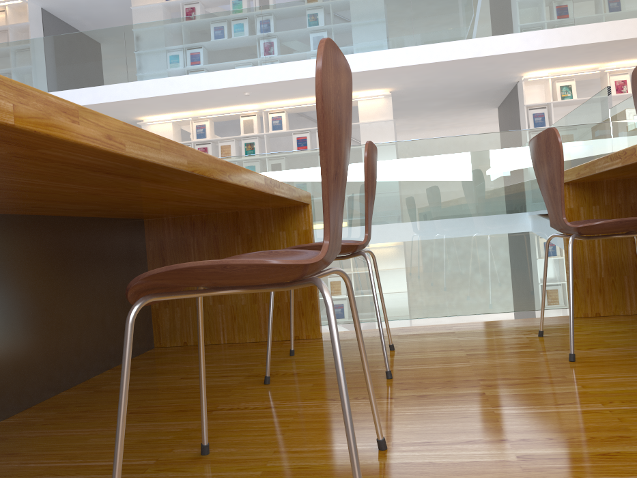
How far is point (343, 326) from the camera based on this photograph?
9.76 m

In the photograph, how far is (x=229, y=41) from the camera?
298 inches

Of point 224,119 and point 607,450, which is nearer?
point 607,450

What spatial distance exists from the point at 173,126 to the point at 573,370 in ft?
26.3

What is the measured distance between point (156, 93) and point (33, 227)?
20.2 ft

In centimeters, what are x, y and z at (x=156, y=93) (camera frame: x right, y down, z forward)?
(-204, -183, 759)

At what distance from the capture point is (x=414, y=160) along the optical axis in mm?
2595

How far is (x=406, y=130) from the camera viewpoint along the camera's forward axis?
1184cm

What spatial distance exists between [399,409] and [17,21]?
1006 cm

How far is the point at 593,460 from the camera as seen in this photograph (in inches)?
41.3

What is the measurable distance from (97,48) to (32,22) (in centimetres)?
220

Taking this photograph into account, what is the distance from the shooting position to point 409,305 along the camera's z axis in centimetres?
260

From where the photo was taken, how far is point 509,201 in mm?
2572

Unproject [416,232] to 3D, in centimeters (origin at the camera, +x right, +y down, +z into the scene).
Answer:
(42, -3, 260)

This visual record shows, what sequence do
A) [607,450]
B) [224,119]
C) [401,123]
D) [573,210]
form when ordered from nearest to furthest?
[607,450], [573,210], [224,119], [401,123]

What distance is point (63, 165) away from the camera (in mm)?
877

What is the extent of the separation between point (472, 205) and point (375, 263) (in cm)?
71

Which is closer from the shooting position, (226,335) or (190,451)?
(190,451)

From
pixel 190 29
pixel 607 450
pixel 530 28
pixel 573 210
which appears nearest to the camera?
pixel 607 450

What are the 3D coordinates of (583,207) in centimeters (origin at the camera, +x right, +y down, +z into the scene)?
(108, -13, 249)

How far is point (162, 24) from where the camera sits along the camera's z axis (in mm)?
7680

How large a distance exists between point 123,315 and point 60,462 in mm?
1126

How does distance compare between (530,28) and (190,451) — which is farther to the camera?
(530,28)
